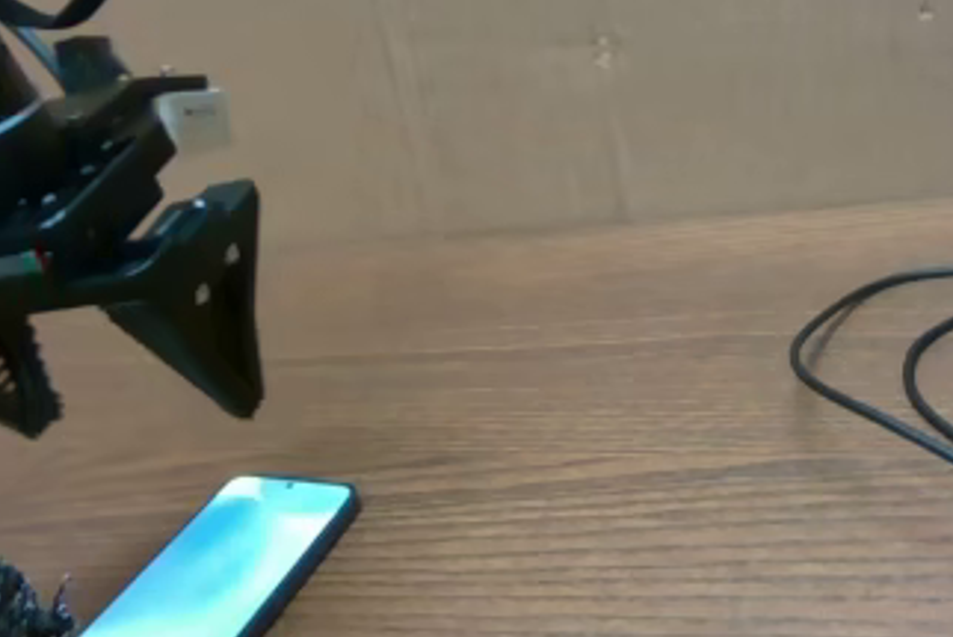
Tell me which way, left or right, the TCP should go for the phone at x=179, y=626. Left, I think.
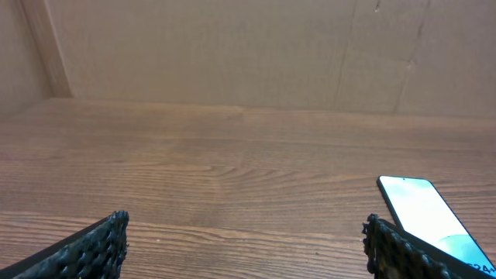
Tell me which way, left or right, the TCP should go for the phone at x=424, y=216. Right, I think.
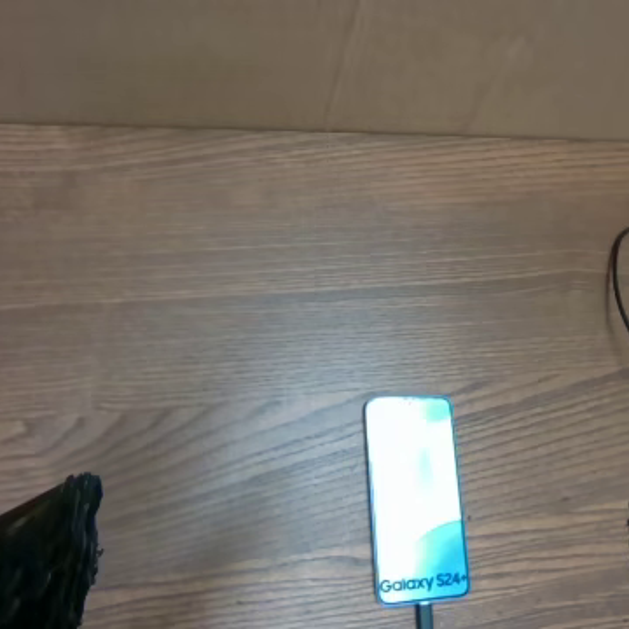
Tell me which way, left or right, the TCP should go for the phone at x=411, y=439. Right, I think.
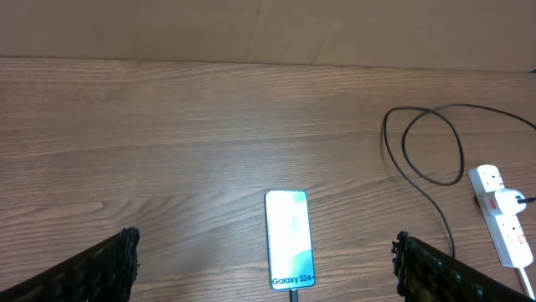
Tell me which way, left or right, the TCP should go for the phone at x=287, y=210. Right, I think.
